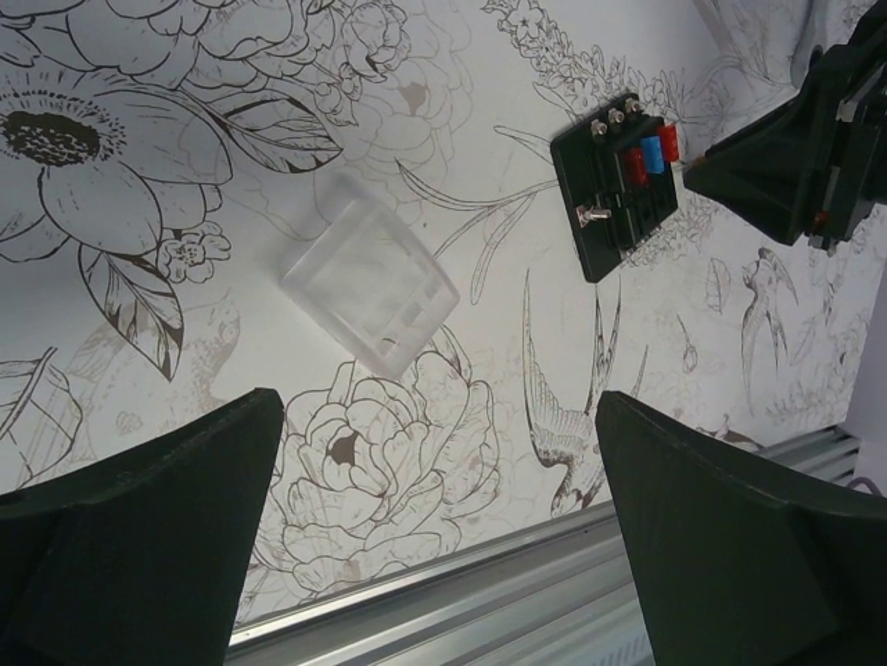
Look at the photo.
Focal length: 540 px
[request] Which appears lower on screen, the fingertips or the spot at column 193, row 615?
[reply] In the shot, the spot at column 193, row 615 appears lower than the fingertips.
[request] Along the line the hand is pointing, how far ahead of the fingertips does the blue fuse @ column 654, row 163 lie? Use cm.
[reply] That'd be 16.8 centimetres.
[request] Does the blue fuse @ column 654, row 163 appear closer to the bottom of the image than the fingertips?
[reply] No.
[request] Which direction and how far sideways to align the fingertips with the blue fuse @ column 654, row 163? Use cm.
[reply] About 11.7 centimetres right, I think.
